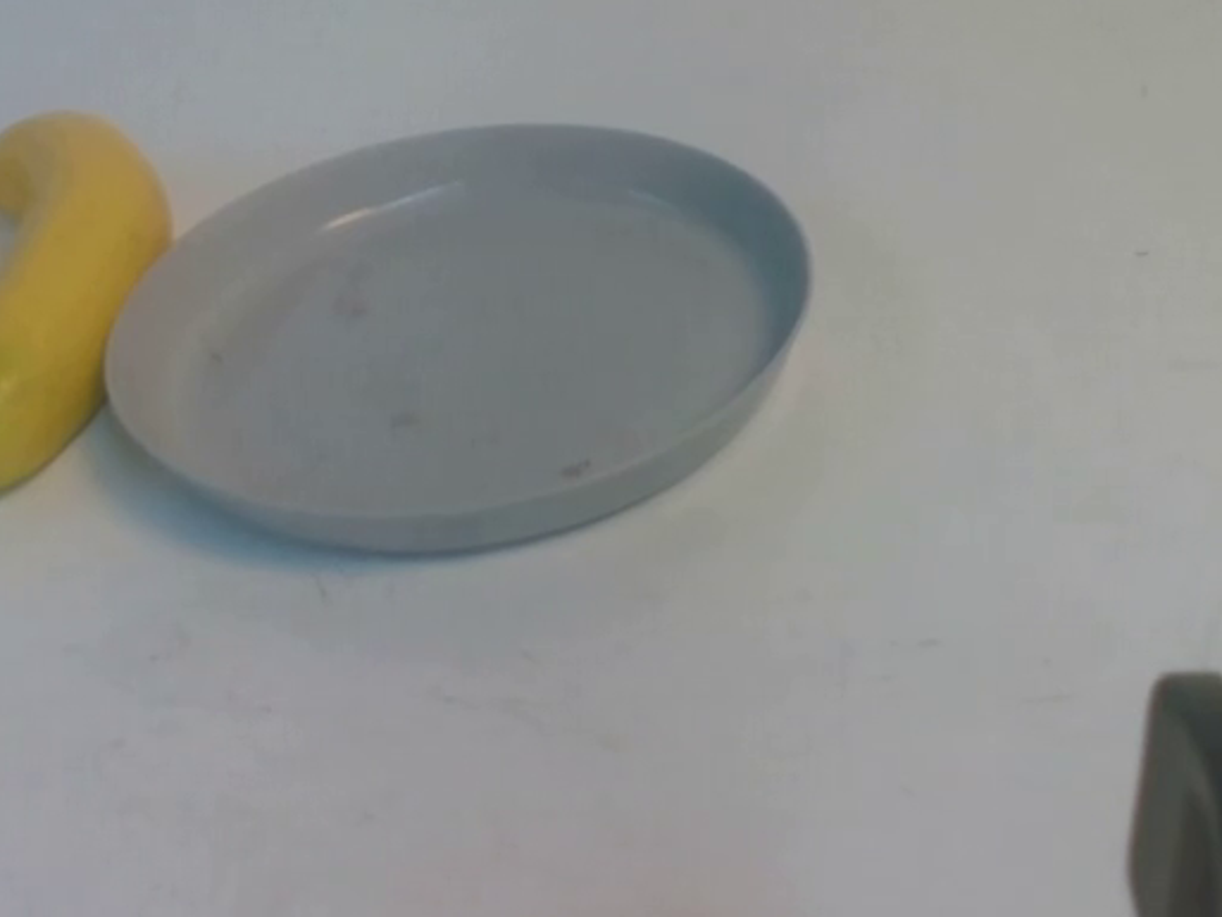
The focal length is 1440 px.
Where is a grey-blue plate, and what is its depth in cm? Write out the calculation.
Pixel: (460, 332)
Edge pixels: (107, 376), (803, 307)
Apparent span = √((803 − 107)² + (376 − 307)²) = 699 px
Physical span ≈ 18.9 cm
Depth = focal length × physical span / apparent span = 1440 × 18.9 / 699 = 38.9 cm
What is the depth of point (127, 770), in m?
0.311
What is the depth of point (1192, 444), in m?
0.358
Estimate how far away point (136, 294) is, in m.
0.416
